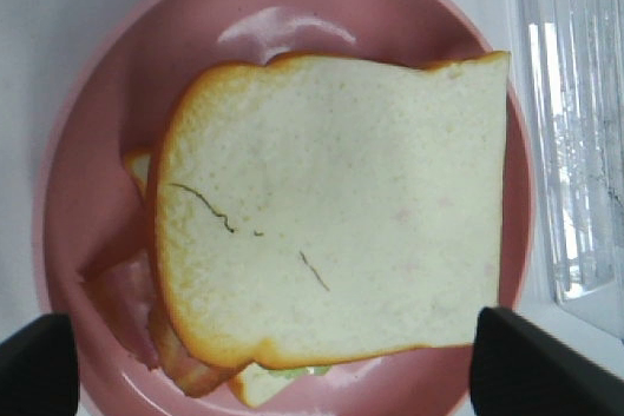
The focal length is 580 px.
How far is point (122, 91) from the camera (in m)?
0.20
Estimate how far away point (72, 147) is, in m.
0.20
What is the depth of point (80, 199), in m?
0.20
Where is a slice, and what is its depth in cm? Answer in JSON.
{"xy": [327, 202], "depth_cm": 19.1}
